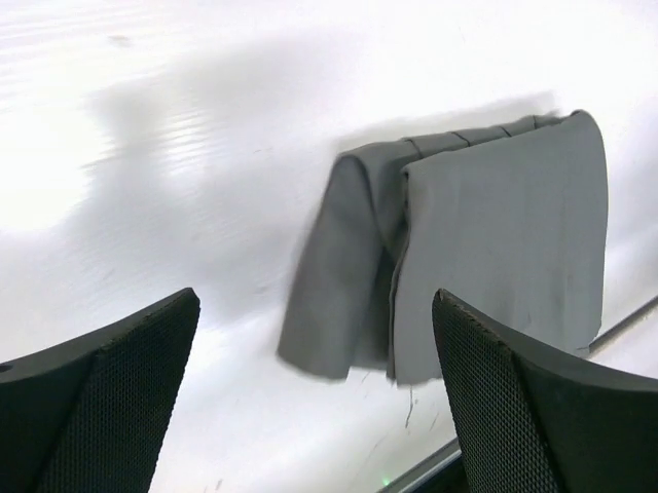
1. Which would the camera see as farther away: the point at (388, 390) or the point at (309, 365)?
The point at (388, 390).
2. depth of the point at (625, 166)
The camera is 16.8 inches from the point at (625, 166).
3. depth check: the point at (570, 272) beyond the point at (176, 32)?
yes
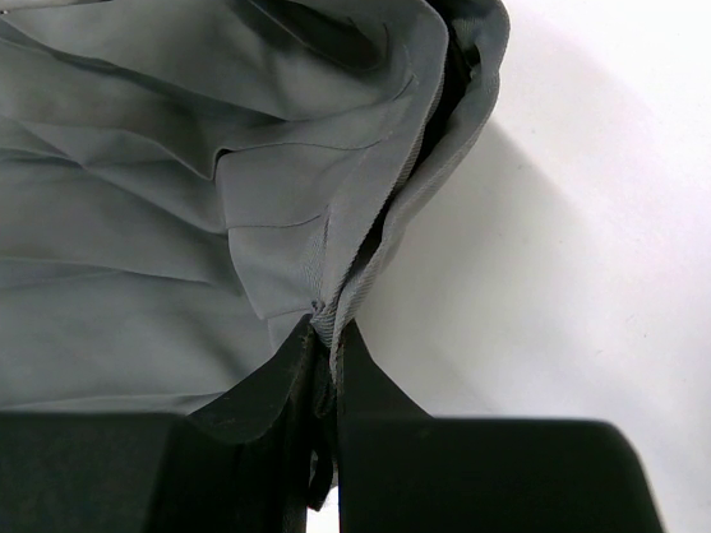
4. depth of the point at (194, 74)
The camera is 11.4 inches from the point at (194, 74).
